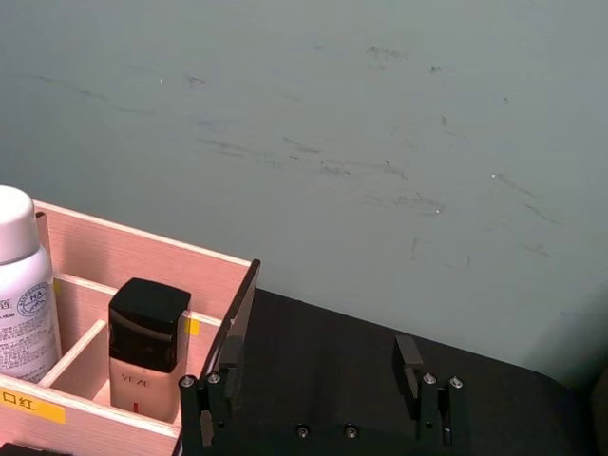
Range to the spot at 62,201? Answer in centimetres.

47.4 centimetres.

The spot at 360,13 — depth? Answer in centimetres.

32.5 centimetres.

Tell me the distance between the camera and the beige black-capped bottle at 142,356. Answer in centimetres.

20.6 centimetres.

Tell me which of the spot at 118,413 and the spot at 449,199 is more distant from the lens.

The spot at 449,199.

